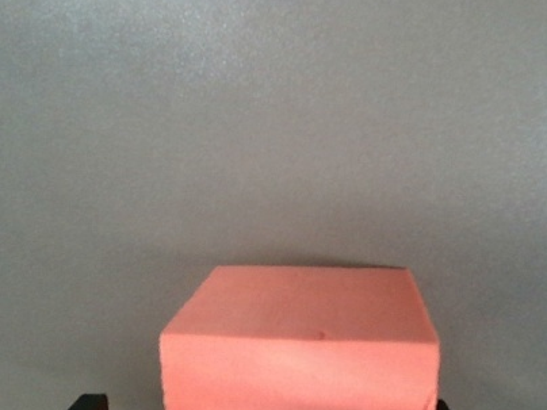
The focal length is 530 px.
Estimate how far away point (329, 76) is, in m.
0.159
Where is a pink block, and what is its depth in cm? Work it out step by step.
Position in the image: (299, 370)
Opposite edges: (165, 406), (433, 406)
Size in the image = 433 - 165 = 268 px
Actual size ≈ 6.1 cm
Distance from the camera = focal length × actual size / size in the image = 530 × 6.1 / 268 = 12.1 cm
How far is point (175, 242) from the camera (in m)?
0.174
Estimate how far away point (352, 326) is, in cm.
12.3
